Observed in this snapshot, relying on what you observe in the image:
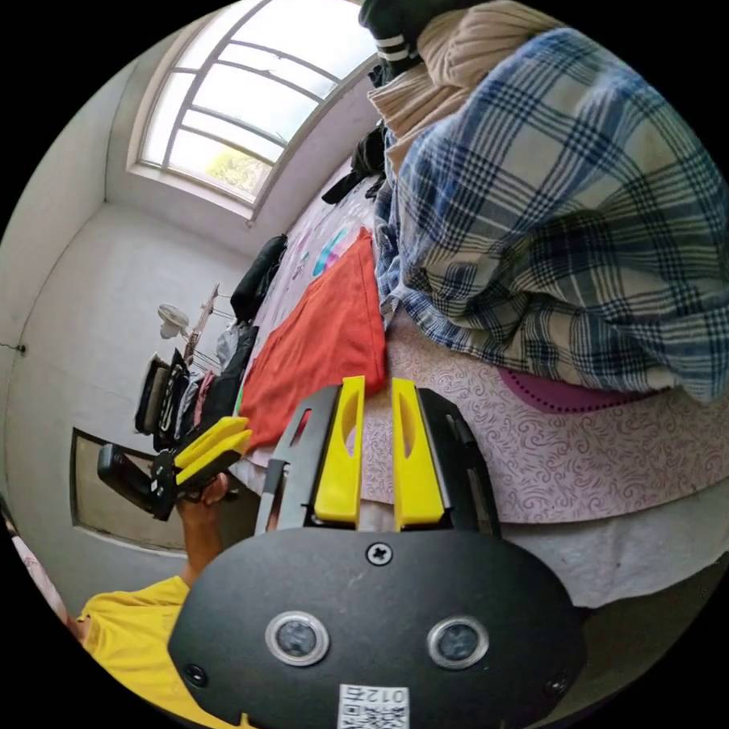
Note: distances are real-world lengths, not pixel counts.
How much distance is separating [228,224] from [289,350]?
266.2 centimetres

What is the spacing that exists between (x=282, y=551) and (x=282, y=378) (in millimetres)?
361

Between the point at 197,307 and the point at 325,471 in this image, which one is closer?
the point at 325,471

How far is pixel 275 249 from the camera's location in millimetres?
1407

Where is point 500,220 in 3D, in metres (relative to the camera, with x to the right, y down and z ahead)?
(0.047, -0.051, 0.062)

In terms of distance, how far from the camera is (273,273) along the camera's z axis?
1.351 m

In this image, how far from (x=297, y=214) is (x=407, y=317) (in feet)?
7.972

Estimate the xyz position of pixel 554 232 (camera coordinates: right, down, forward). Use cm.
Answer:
(8.3, -6.1, 7.0)

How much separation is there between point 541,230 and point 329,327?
26.4 cm

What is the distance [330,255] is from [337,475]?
537 mm

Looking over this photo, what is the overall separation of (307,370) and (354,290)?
127mm

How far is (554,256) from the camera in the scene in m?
0.069

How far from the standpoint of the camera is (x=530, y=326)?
4.07 inches

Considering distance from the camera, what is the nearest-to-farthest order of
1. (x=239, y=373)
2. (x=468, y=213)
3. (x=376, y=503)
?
1. (x=468, y=213)
2. (x=376, y=503)
3. (x=239, y=373)

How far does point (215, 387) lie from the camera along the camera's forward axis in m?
0.897

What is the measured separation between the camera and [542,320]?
3.72 inches

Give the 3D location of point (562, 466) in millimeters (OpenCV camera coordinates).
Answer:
(96, 48, 77)

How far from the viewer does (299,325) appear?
41.3 centimetres

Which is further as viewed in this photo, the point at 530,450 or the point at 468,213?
the point at 530,450

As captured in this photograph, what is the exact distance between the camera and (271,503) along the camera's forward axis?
60 mm

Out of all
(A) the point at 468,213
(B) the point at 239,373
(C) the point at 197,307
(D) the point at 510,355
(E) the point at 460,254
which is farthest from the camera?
(C) the point at 197,307

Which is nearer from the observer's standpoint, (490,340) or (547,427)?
(547,427)

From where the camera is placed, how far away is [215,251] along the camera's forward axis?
222.6cm
